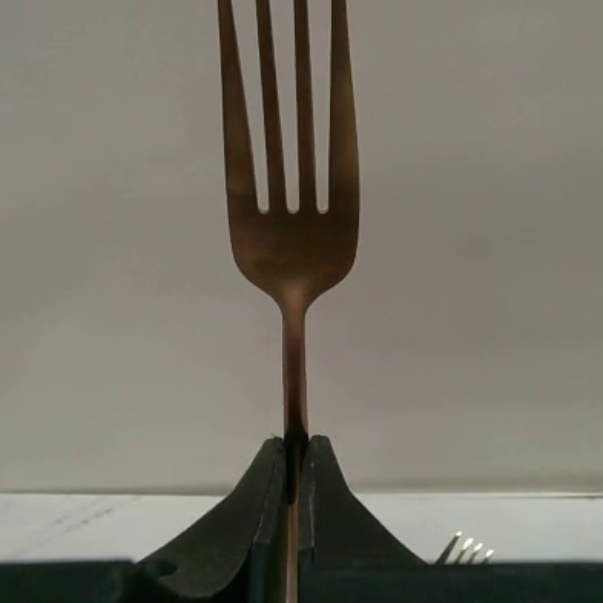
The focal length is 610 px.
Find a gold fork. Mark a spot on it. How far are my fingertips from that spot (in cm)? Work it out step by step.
Where the fingertips would meet: pixel (300, 451), depth: about 14.9 cm
Gold fork: pixel (296, 253), depth: about 13.9 cm
Forward = object depth - fingertip depth = 13.9 - 14.9 = -1.0 cm
Right of the fingertips: about -0.1 cm
Down from the fingertips: about -4.6 cm
Total distance = sqrt(forward^2 + right^2 + down^2) = sqrt((-1.0)^2 + (-0.1)^2 + (-4.6)^2) = 4.7 cm
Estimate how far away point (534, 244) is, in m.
0.334
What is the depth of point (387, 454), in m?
0.483
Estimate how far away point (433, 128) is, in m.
0.297
